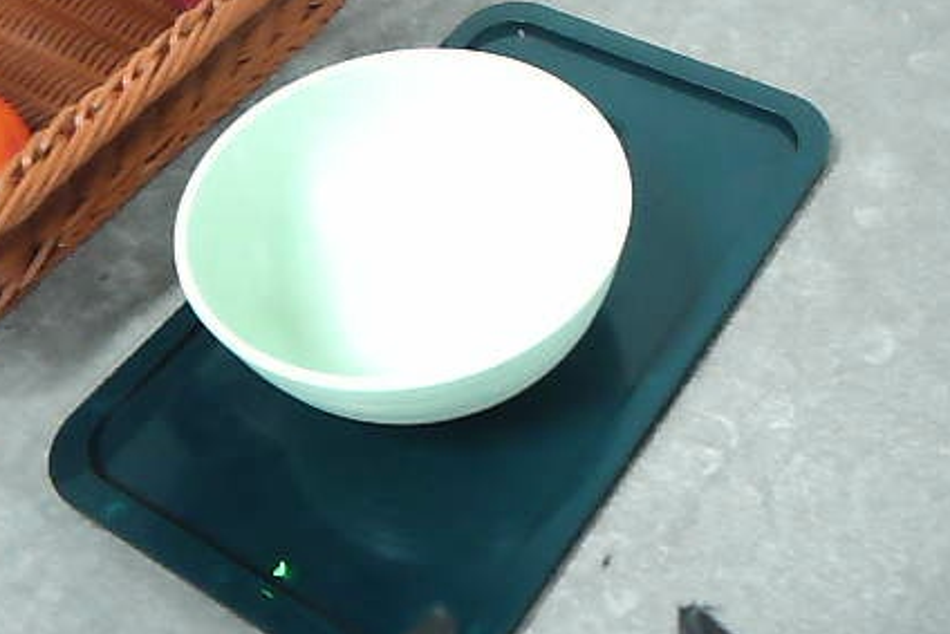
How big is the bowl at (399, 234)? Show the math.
Real size ≈ 13.0 cm
Opposite edges: (175, 236), (626, 236)
Size in the image = 626 − 175 = 451 px
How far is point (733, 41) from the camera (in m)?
0.419
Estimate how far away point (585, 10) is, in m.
0.435
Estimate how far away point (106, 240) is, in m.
0.381
